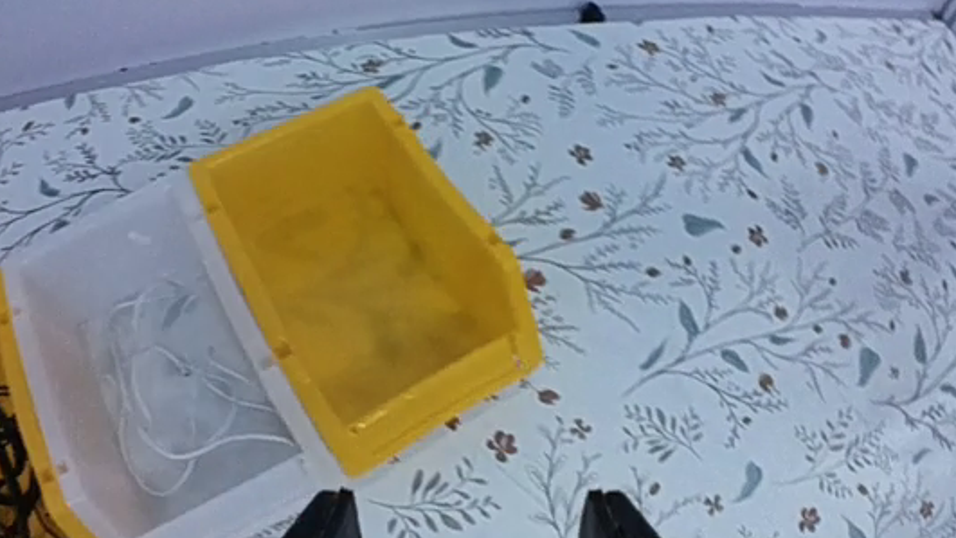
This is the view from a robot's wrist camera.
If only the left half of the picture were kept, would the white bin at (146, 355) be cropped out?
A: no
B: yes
A: no
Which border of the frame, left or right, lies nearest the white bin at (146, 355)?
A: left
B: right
A: left
